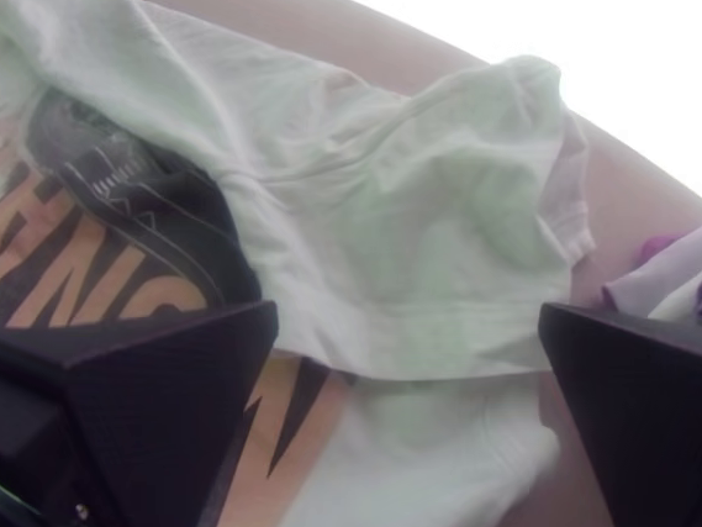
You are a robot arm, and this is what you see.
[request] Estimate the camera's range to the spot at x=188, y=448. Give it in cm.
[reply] about 7.4 cm
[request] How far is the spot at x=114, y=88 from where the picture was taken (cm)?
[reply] about 25.9 cm
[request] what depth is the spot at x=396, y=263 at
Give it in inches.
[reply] about 8.3 in
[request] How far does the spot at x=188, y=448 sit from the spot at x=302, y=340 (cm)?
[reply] about 11.2 cm
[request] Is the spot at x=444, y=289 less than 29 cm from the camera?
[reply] yes
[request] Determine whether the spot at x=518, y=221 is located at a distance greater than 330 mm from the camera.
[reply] no
